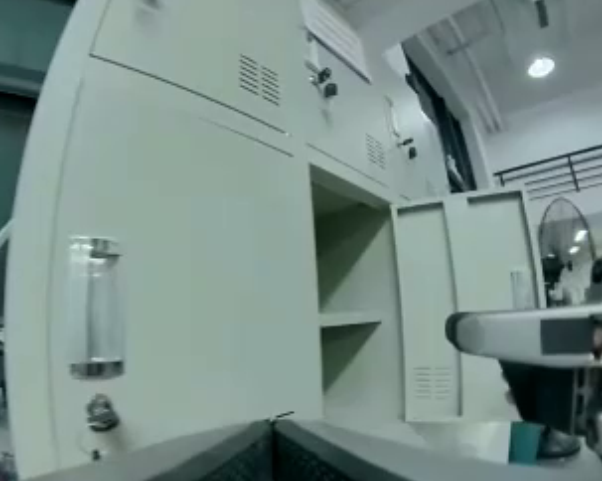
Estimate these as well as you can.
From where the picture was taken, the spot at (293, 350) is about 320 mm away.
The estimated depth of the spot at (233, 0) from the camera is 384 mm.
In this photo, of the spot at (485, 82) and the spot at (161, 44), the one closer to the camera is the spot at (161, 44).
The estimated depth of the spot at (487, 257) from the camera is 511 mm.
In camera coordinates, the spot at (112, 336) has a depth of 191 mm.
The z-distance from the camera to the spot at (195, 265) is 259 mm.
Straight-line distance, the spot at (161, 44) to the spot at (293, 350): 370 mm.
